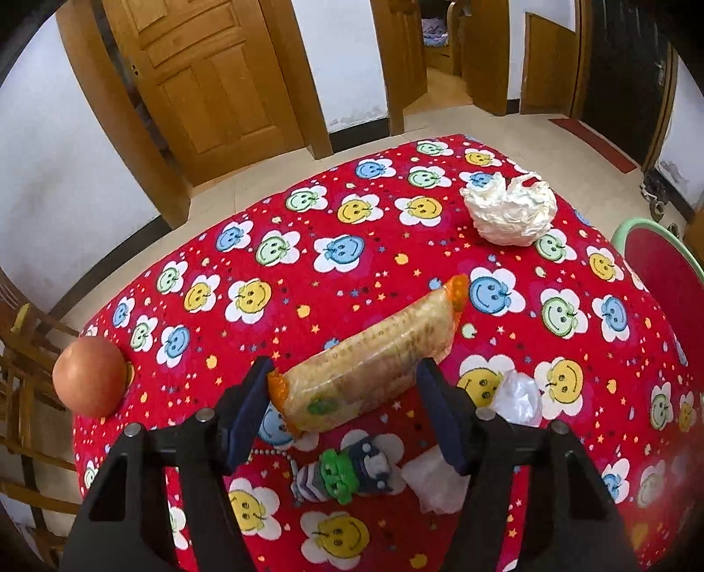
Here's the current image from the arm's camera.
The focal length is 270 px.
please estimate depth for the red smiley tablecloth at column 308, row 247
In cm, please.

approx. 19.7 centimetres

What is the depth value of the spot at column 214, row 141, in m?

approx. 1.248 metres

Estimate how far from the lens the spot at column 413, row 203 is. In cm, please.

approx. 20.5 centimetres

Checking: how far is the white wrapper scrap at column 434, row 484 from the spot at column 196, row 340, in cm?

approx. 17.4 centimetres

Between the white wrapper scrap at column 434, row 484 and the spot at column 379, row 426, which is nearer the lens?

the white wrapper scrap at column 434, row 484

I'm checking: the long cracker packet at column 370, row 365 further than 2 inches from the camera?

yes

